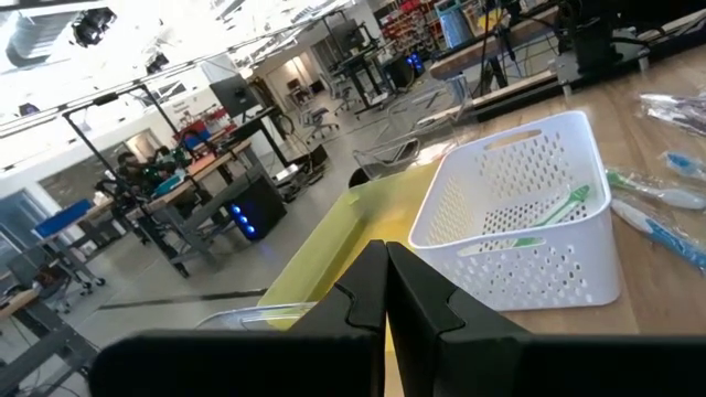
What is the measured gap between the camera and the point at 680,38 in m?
0.549

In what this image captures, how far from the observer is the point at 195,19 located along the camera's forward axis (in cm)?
479.0

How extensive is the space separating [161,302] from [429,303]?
154.31 inches

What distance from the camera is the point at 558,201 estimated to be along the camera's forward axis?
38.1cm

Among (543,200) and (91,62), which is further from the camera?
(91,62)

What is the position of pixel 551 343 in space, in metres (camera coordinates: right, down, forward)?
(0.019, 0.014, 0.034)

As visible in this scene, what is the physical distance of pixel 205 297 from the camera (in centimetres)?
301.9

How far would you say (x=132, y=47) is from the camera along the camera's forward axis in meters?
4.448

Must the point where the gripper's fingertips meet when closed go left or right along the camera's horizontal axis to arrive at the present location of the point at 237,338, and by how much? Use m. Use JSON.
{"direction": "left", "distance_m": 0.022}

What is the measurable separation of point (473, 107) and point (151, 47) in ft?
16.624

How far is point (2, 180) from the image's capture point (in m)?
3.864

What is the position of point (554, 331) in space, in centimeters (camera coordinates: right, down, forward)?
(14.2, 9.3, 25.4)

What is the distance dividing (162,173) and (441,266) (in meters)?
3.758

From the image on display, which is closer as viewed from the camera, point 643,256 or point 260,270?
point 643,256

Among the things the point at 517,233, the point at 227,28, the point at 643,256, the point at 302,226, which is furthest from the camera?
the point at 227,28

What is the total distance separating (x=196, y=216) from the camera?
351.5 cm

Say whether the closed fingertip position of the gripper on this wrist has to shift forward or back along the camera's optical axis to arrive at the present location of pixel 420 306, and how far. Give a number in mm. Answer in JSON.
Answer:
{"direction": "back", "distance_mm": 42}

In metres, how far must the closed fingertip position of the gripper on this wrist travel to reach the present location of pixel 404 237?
0.389

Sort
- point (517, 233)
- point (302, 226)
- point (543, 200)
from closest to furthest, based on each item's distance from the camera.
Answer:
point (517, 233), point (543, 200), point (302, 226)

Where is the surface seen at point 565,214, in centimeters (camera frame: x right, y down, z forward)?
(20.4, 1.2, 34.5)

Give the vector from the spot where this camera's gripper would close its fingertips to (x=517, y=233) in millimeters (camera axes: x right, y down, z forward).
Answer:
(99, 2, 129)

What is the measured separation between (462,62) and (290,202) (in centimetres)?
278.6

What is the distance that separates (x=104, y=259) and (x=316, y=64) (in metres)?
4.224

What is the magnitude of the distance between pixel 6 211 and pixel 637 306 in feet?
17.719

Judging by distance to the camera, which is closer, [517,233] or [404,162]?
[517,233]

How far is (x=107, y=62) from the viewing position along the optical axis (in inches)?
171.26

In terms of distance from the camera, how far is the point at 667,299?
230 mm
